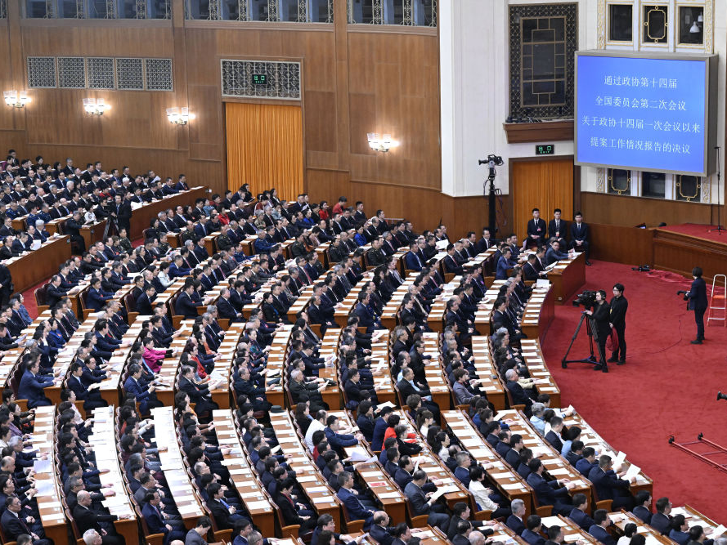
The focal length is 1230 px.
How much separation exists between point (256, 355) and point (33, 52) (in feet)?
57.8

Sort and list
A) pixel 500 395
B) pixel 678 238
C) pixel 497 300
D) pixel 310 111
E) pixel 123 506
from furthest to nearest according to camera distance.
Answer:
pixel 310 111 > pixel 678 238 > pixel 497 300 > pixel 500 395 > pixel 123 506

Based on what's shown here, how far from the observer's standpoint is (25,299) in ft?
75.3

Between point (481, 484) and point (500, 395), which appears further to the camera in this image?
point (500, 395)

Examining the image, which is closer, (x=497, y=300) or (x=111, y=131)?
(x=497, y=300)

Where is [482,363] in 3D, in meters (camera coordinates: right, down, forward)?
(1.68, 1.28, 17.40)

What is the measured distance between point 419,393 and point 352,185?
12743mm

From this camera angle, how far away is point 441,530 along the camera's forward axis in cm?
1233

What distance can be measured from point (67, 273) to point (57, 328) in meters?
2.67

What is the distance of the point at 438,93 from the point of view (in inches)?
1035

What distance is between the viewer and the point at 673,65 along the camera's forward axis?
2423 centimetres

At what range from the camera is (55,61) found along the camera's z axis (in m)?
32.3

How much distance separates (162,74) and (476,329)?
48.3 feet

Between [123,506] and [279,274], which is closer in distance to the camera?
[123,506]

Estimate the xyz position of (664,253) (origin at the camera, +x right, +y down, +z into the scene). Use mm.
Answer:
(6088, -381, 24996)

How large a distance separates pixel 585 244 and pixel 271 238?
651 centimetres

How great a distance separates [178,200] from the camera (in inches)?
1152

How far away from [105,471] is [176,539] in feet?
6.45

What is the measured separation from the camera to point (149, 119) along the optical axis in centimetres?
3162

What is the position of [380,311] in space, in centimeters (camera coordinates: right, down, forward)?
(29, 67, 2094)

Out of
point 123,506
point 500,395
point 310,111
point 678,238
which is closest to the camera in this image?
point 123,506

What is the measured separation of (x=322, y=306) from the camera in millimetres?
20418

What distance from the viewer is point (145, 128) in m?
31.7
